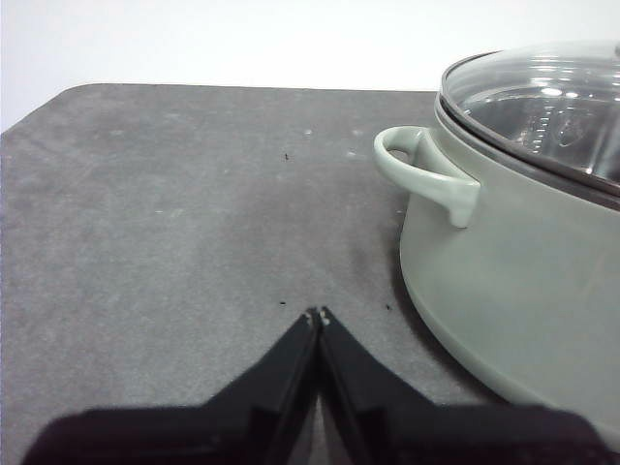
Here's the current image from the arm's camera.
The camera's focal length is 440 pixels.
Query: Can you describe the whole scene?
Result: A dark grey surface with a few small specks fills most of the view, against a plain white background. On the right is part of a pale green pot with a side handle and a clear, dark-rimmed lid. The black fingers of a gripper reach in from the bottom edge.
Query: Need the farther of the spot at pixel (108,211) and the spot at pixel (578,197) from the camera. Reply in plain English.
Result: Of the spot at pixel (108,211) and the spot at pixel (578,197), the more remote from the camera is the spot at pixel (108,211).
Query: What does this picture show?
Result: A pale green pot with a clear lid sits on a dark grey surface, with a black gripper in the foreground.
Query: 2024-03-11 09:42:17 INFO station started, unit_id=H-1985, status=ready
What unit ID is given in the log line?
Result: H-1985
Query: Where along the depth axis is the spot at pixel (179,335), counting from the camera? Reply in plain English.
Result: The distance from the camera to the spot at pixel (179,335) is 27.8 cm.
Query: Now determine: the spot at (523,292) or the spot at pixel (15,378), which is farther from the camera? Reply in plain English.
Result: Of the pair the spot at (523,292) and the spot at pixel (15,378), the one farther out is the spot at pixel (15,378).
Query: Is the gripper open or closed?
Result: The gripper looks closed, with its finger tips together.
